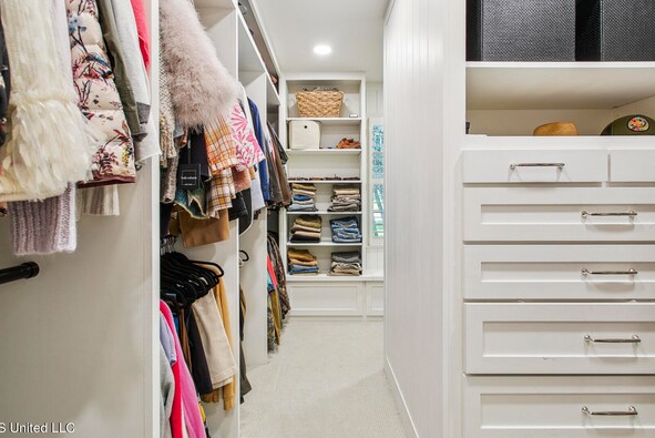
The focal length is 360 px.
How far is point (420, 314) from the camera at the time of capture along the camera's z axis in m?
1.47

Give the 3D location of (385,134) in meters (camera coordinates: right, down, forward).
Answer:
(0.39, -0.56, 2.40)

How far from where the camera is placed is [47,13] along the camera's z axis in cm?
53

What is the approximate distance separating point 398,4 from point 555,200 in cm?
140

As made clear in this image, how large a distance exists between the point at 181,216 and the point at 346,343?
6.10 feet

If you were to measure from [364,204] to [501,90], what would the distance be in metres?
2.14

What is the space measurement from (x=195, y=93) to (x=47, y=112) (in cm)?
66

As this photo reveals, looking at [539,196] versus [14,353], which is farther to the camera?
[539,196]

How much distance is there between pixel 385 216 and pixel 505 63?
136 centimetres

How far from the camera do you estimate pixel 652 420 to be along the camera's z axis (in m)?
1.14

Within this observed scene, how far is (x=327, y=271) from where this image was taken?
366cm

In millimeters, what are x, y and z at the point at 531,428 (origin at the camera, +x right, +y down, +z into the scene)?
(637, 653, 1135)

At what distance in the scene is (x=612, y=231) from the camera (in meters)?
1.12

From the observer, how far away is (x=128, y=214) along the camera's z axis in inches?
33.8

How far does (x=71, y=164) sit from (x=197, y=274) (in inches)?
38.8

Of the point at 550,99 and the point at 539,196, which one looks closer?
the point at 539,196

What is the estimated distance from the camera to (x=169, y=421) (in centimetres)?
113

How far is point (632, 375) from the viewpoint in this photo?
113 centimetres

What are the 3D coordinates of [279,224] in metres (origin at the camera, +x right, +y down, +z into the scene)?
(-0.44, 0.05, 3.37)

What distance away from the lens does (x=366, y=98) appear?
3682 mm

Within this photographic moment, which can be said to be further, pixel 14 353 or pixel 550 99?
pixel 550 99

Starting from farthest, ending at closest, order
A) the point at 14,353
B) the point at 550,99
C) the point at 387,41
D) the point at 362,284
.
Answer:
the point at 362,284, the point at 387,41, the point at 550,99, the point at 14,353

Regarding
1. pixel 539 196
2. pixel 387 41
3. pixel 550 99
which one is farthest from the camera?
pixel 387 41
